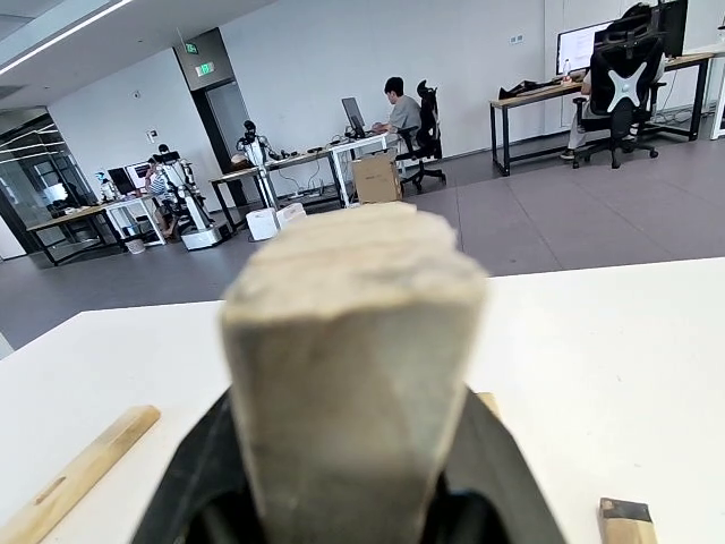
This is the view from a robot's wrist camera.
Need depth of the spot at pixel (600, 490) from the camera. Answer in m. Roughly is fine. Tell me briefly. Roughly 0.21 m.
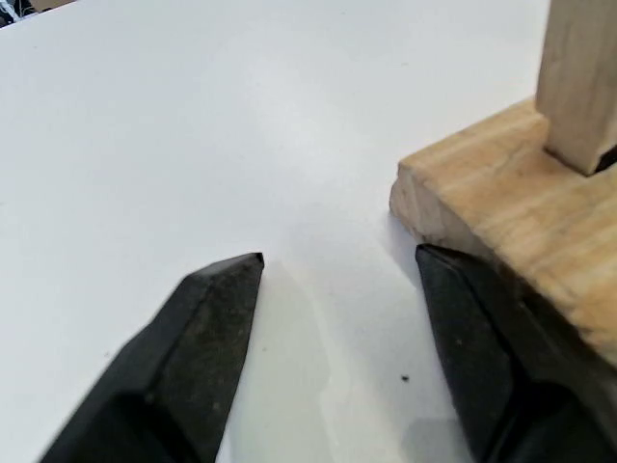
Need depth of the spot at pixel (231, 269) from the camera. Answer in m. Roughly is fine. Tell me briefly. Roughly 0.08 m.
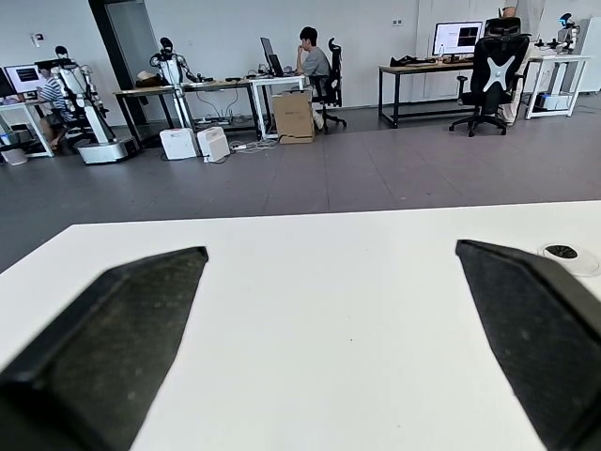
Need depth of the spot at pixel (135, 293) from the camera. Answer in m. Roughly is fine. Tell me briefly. Roughly 0.06 m.
